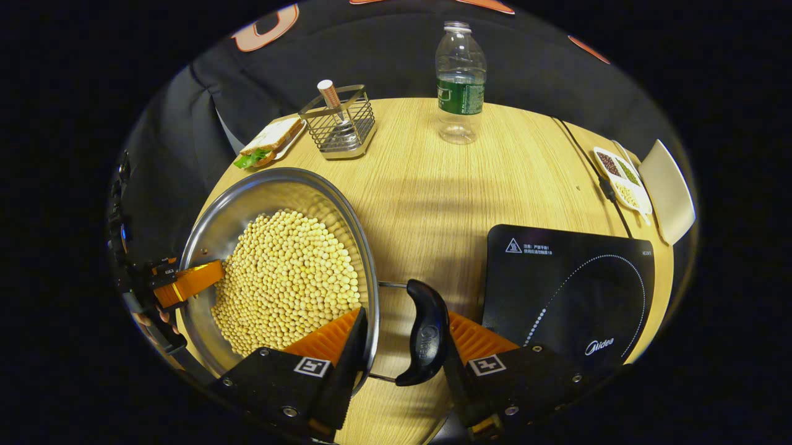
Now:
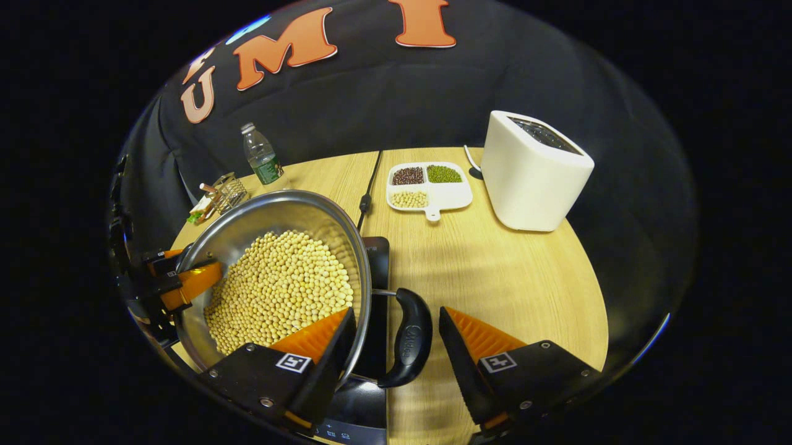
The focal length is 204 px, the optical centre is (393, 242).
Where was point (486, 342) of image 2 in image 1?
on the gripper
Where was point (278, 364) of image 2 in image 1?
on the gripper
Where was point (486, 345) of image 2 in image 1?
on the gripper
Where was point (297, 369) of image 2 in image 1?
on the gripper
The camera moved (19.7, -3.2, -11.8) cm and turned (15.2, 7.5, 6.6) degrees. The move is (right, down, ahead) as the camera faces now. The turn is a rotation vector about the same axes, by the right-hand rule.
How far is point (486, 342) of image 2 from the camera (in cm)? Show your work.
In image 1: it moves with the camera, so can't triangulate
Estimated depth ≈ 8.9 cm
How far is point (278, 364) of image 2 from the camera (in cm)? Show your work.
In image 1: it moves with the camera, so can't triangulate
Estimated depth ≈ 6.0 cm
